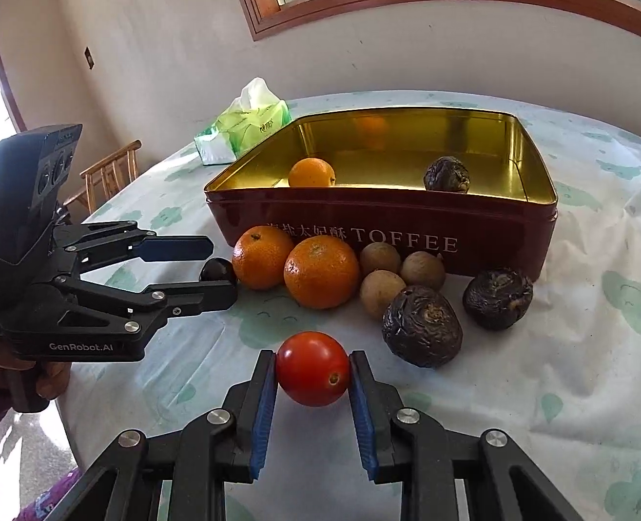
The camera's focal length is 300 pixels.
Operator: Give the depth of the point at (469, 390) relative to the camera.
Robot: 10.8cm
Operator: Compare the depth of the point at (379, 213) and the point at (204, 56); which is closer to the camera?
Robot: the point at (379, 213)
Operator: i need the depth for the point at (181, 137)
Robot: 141.7cm
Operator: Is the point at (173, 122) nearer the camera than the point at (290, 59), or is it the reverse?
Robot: the point at (290, 59)
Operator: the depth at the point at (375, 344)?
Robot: 13.9cm
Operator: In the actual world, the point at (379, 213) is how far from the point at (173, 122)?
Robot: 162.9cm
